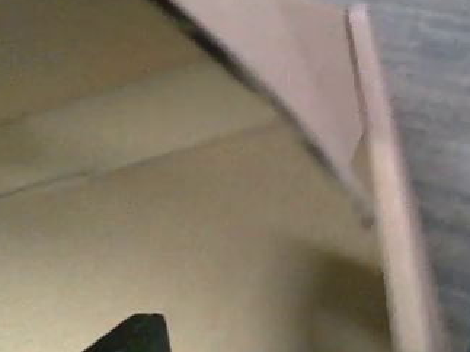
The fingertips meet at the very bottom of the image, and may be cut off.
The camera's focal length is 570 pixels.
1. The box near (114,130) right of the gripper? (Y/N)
N
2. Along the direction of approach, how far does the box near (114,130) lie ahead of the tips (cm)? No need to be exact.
Looks like 9 cm.
